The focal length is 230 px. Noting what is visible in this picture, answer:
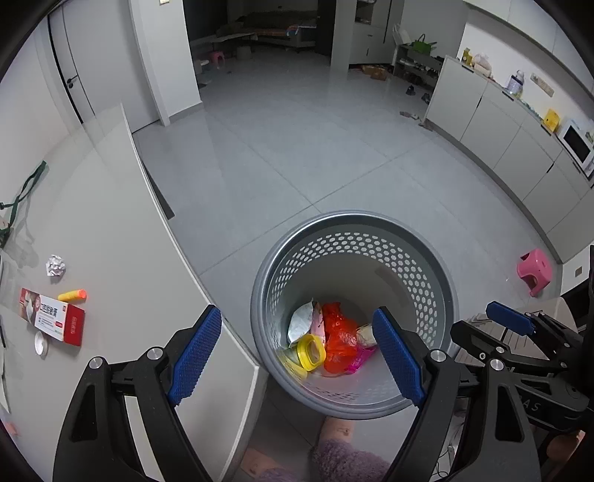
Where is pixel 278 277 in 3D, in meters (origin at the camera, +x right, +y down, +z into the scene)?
(-0.025, 0.038, 0.294)

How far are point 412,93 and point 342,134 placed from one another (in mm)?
1778

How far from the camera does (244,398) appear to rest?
0.174 meters

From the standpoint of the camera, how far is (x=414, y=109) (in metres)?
1.974

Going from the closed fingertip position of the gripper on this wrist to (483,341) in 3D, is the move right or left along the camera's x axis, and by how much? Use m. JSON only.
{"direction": "right", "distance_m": 0.127}

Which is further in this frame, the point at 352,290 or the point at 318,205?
the point at 318,205

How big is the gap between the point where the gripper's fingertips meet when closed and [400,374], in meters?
0.071

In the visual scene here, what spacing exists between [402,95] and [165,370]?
3.220m

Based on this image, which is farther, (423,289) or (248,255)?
(248,255)

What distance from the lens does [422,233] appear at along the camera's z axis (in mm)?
1147

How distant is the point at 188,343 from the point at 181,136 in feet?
6.679

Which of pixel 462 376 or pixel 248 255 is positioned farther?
pixel 248 255

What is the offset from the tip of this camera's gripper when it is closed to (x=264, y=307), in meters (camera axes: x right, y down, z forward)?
(-0.036, 0.029, 0.110)

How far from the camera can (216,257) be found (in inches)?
41.63

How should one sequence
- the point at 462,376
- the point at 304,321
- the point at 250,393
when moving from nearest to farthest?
the point at 462,376, the point at 250,393, the point at 304,321

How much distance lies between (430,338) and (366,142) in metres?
1.628

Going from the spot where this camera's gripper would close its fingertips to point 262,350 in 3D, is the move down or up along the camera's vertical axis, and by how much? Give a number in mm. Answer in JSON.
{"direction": "down", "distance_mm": 68}

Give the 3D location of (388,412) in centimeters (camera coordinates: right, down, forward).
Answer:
(9.6, 17.2, 17.9)

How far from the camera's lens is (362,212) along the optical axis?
300 millimetres

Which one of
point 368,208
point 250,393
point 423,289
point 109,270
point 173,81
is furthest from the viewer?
point 173,81

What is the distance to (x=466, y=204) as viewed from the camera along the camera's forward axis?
1284mm

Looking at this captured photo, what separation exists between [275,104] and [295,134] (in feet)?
1.997

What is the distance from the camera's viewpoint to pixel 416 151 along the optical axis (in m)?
1.537

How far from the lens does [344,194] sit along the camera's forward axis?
4.149 feet

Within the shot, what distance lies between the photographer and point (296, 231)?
0.923 feet

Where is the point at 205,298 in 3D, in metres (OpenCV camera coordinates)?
(-0.096, 0.052, 0.220)

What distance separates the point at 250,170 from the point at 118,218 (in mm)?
1169
